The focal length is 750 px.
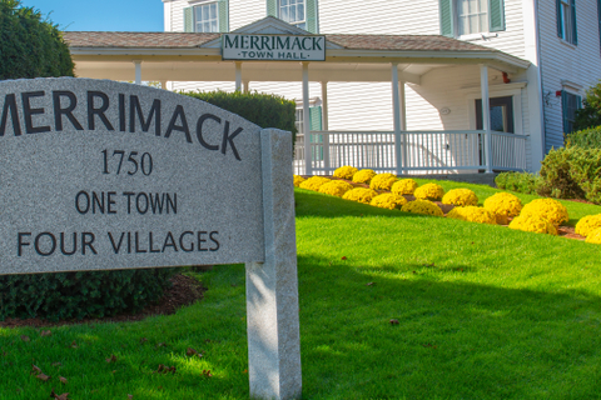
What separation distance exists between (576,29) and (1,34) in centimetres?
1615

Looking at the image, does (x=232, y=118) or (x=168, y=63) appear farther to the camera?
(x=168, y=63)

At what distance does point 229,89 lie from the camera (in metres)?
21.6

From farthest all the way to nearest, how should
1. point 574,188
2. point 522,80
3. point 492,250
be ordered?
point 522,80 → point 574,188 → point 492,250

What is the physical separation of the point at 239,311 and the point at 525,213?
586cm

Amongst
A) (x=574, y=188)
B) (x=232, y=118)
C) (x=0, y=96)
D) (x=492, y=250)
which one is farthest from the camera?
(x=574, y=188)

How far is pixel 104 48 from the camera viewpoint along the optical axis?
15.3m

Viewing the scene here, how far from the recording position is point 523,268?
769cm

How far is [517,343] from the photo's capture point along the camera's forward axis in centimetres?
563

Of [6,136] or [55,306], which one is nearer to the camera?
[6,136]

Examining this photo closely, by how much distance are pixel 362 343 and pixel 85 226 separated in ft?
8.39

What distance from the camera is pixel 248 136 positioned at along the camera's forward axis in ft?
14.6

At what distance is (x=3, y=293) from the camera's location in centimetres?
545

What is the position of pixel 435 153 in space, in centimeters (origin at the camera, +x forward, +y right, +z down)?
(1981, 342, -124)

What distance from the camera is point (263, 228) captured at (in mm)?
4470

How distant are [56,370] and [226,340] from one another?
4.10 feet

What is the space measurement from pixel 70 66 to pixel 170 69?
4350mm

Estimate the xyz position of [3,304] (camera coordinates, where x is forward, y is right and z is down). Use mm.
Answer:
(5485, -2234, 787)

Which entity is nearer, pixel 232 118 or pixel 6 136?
pixel 6 136

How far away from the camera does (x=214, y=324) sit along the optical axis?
5635 mm

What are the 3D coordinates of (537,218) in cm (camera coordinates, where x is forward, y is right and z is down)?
(1047, 313, 22)

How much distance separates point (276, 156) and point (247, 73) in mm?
14433

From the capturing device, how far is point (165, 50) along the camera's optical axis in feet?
51.4
